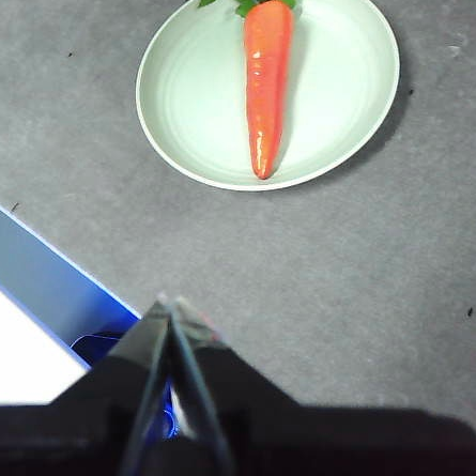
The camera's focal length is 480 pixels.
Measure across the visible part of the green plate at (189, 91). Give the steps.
Actual span ~ 19.6 cm
Opposite edges: (137, 108), (399, 63)
Apparent span = sqrt((399 - 137)**2 + (108 - 63)**2) = 266 px
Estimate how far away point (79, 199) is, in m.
0.402
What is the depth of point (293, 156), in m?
0.365
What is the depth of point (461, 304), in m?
0.303
